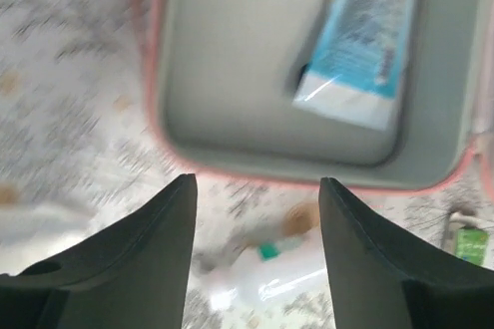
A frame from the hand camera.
Please say distance from gripper finger tip until the kit near 240,36. Tell me briefly.
Answer: The gap between the jaw tips and the kit near 240,36 is about 0.205 meters.
